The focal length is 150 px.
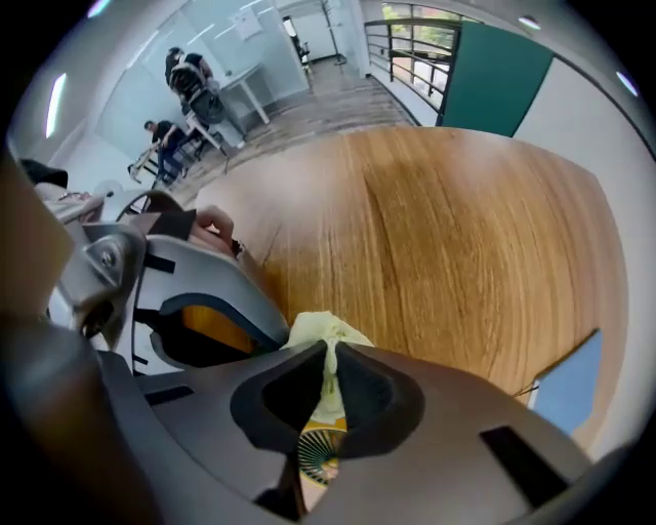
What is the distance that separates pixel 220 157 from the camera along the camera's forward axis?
5.675 feet

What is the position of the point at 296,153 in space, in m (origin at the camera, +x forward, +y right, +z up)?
(0.175, -0.045, 0.147)

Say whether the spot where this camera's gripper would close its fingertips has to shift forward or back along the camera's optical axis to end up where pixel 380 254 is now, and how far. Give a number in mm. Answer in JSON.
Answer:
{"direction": "forward", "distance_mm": 19}

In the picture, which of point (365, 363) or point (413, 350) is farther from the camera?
point (413, 350)

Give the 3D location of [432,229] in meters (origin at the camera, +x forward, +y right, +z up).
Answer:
(0.120, 0.088, 0.032)

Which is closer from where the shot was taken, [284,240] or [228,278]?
[228,278]

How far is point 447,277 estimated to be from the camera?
11.0 centimetres

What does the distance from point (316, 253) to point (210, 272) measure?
0.089 m

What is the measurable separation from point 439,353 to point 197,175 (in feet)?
10.378

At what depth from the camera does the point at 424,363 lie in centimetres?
6.4

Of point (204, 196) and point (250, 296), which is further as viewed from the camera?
point (204, 196)

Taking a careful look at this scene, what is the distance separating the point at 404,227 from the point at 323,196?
0.084m

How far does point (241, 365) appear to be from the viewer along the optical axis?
0.062 meters

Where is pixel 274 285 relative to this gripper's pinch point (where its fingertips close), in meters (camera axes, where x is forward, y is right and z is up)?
(0.035, -0.047, 0.034)

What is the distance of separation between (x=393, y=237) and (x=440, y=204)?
5.9cm

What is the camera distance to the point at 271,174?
0.176 m

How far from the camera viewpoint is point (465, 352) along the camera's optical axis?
0.310 feet

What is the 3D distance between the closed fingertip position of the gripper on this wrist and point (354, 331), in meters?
0.029

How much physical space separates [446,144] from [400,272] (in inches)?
6.88

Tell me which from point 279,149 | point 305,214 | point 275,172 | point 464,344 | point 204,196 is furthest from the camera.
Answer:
point 279,149

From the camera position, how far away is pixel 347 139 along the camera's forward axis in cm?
16.2

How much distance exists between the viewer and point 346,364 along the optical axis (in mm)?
92

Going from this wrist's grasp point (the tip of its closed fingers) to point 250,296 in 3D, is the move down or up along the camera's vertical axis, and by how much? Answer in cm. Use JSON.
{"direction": "up", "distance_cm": 3.6}

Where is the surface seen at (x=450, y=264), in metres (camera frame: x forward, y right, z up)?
(0.111, 0.100, 0.001)

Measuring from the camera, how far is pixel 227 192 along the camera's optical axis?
19.1 centimetres

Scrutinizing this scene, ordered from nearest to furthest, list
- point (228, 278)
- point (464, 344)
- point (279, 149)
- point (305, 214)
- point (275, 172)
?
point (228, 278) → point (464, 344) → point (305, 214) → point (275, 172) → point (279, 149)

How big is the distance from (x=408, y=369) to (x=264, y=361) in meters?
0.073
